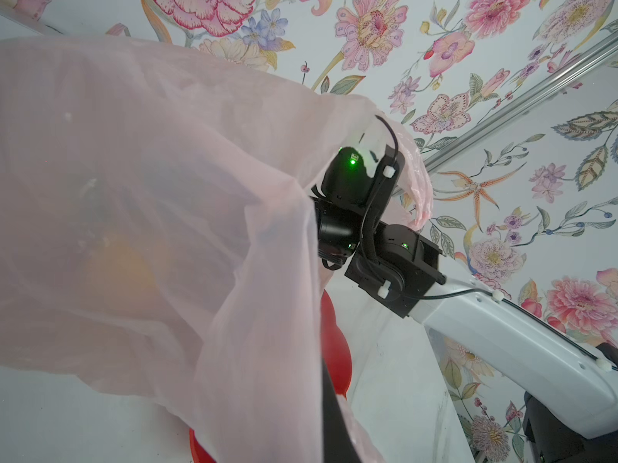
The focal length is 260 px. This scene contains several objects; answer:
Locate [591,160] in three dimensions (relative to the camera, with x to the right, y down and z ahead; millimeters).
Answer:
(680, -160, 612)

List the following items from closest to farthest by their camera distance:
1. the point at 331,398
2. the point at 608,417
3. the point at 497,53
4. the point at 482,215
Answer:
the point at 331,398
the point at 608,417
the point at 497,53
the point at 482,215

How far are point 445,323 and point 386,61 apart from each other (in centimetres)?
52.7

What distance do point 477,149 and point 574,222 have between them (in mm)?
301

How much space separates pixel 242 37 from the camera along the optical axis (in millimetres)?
439

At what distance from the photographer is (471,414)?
70.3cm

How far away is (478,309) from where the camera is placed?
217mm

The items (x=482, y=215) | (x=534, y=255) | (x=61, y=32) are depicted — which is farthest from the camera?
(x=482, y=215)

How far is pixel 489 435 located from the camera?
2.197 feet

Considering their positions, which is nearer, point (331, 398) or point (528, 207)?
point (331, 398)

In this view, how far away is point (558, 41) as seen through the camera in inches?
23.16

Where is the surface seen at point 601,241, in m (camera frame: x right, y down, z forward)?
(0.665, 0.022, 0.583)

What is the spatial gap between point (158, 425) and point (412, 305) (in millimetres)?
261

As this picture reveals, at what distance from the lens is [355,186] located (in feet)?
0.751

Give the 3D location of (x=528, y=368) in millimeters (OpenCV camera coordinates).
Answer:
(183, 107, 216)

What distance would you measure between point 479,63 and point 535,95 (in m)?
0.236

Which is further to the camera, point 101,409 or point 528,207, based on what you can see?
point 528,207

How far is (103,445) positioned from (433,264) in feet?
1.041

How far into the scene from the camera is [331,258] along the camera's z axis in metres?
0.269

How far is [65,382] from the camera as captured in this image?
220 millimetres

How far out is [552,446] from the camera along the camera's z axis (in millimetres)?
241

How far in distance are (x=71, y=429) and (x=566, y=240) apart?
92.2cm
